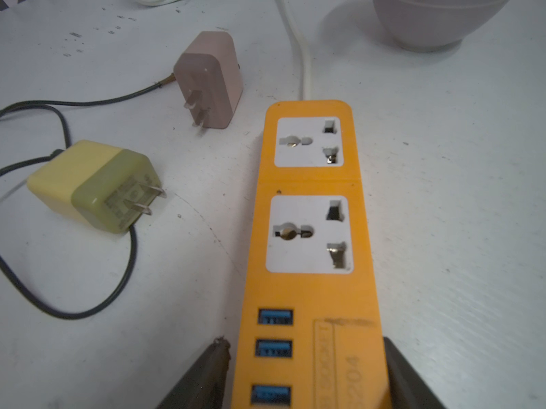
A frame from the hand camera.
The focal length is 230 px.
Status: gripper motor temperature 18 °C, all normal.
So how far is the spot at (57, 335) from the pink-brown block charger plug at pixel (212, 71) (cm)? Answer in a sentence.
The distance is about 15.8 cm.
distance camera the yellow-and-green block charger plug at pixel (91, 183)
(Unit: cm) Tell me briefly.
Looks like 11.4 cm.
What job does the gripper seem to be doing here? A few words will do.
Gripping a power strip
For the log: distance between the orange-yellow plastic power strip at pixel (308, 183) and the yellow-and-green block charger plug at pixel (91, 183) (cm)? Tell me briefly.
Around 11.0 cm.
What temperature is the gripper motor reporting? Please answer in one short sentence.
The gripper motor is at 18 °C.
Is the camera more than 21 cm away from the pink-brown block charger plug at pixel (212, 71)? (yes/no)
No
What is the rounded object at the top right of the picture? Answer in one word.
Bowl
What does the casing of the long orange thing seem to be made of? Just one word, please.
Plastic
